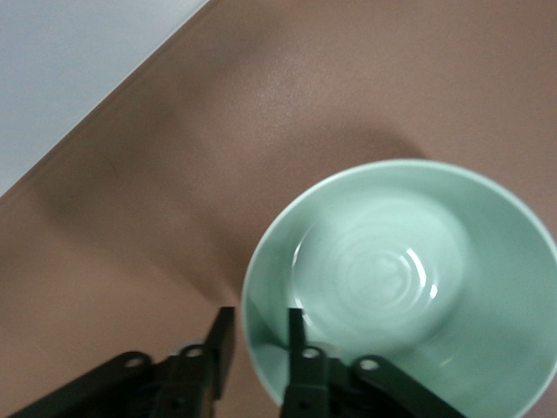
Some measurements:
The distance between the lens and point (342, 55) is 0.158m.
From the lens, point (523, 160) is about 0.157m away.
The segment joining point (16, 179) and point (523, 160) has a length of 0.262m.
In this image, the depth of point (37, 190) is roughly 0.184m.
